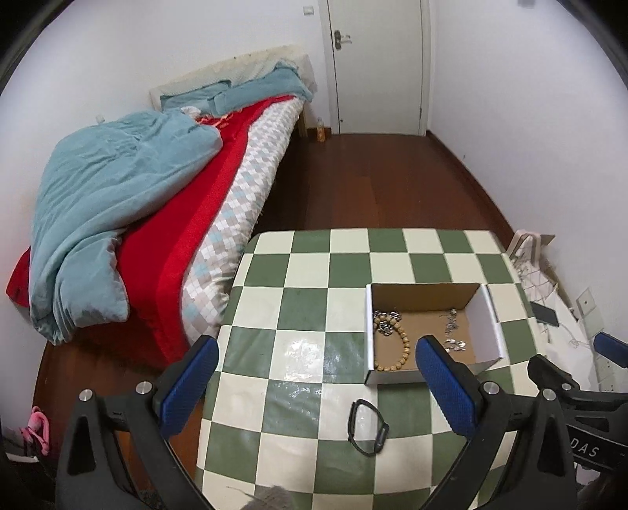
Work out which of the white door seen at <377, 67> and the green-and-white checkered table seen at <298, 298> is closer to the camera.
green-and-white checkered table

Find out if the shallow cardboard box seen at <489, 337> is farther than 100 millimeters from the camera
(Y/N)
Y.

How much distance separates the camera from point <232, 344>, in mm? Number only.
339

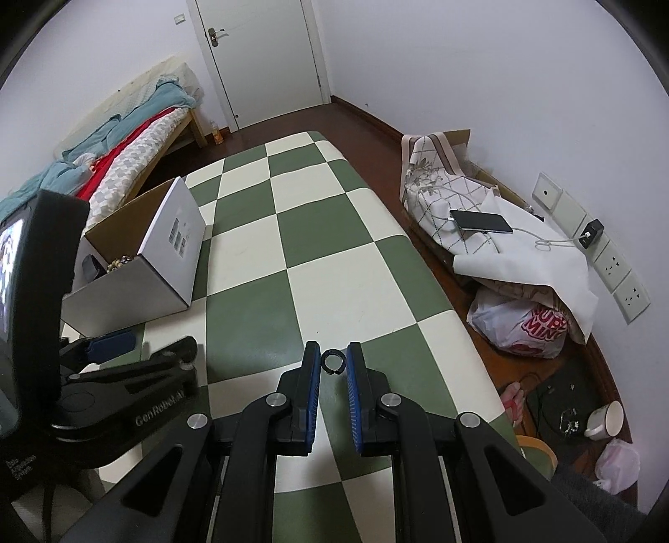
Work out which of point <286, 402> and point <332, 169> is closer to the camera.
point <286, 402>

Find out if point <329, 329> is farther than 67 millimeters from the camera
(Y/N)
Y.

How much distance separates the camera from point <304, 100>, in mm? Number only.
1805

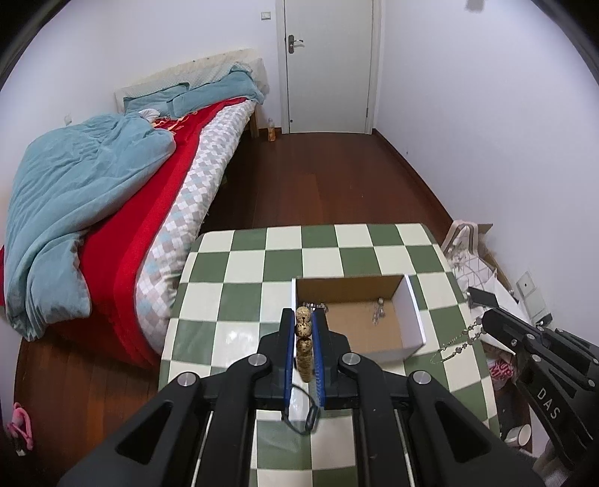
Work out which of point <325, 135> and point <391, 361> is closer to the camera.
point <391, 361>

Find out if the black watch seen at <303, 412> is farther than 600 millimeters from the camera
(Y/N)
N.

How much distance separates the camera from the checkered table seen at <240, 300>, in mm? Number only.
383

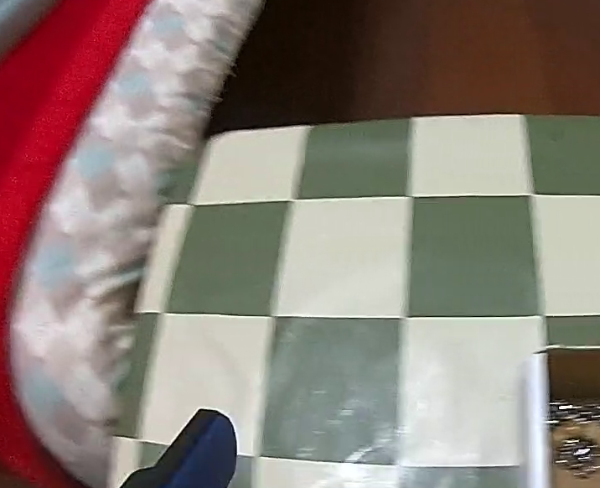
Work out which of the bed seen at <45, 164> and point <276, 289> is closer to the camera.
point <276, 289>

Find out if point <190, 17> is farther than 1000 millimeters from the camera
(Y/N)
N.

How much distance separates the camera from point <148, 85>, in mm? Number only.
431

